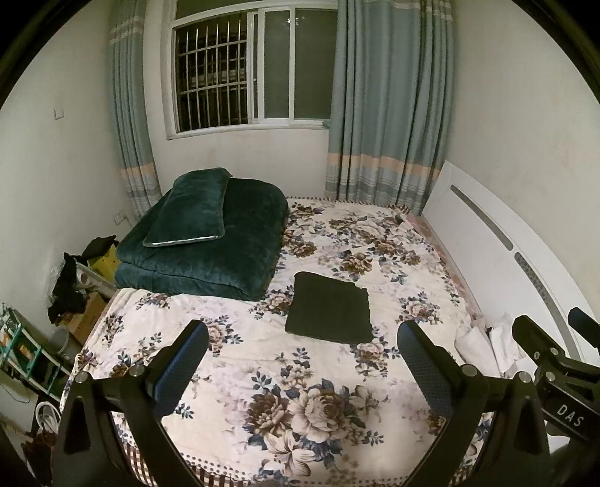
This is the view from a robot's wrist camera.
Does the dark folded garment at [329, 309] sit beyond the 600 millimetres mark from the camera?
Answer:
yes
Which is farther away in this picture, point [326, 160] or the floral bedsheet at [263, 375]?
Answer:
point [326, 160]
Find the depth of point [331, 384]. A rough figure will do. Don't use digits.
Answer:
six hundred forty-two millimetres
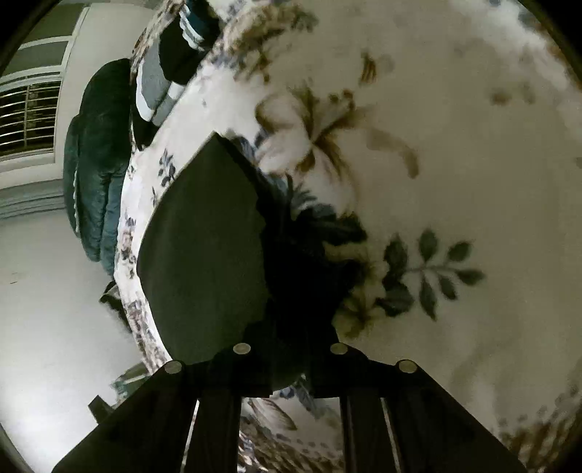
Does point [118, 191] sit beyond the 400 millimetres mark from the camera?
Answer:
yes
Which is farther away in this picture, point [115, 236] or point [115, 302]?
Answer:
point [115, 302]
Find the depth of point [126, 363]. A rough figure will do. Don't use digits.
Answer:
one thousand two hundred fifty-four millimetres
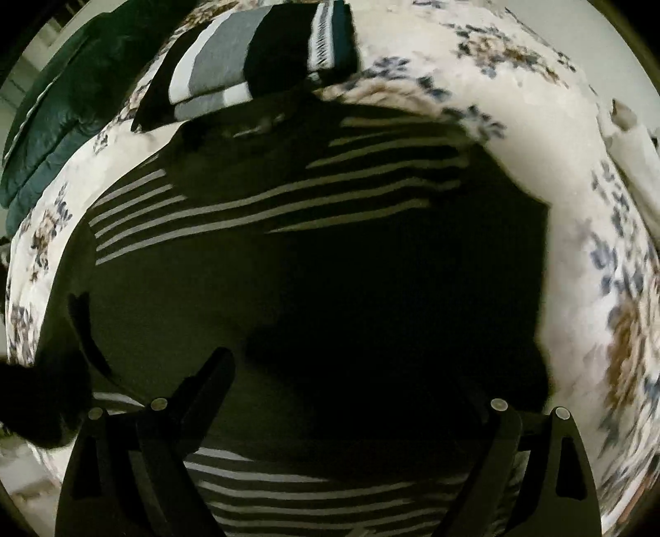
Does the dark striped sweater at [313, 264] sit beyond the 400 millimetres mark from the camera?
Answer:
no
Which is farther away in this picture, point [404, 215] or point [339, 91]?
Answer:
point [339, 91]
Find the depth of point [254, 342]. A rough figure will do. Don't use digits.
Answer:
one hundred fifty-one millimetres
